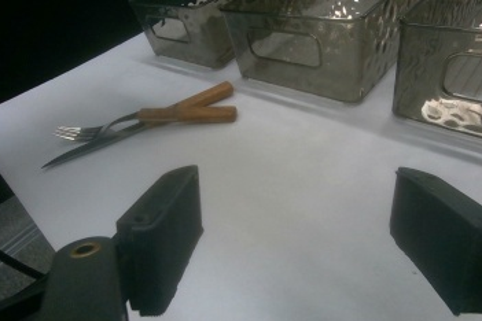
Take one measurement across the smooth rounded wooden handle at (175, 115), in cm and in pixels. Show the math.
Actual size: about 10.0 cm
Endpoints: (137, 116), (236, 114)
Size in pixels = sqrt((236 - 137)^2 + (116 - 114)^2) = 99 px
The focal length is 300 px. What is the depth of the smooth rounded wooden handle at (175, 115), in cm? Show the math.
Depth = focal length * actual size / size in pixels = 300 * 10.0 / 99 = 30.3 cm
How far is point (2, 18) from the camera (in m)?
0.845
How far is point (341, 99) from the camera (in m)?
0.270
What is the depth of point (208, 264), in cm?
18.5
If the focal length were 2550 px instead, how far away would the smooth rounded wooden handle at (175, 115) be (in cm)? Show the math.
Depth = focal length * actual size / size in pixels = 2550 * 10.0 / 99 = 257.6 cm
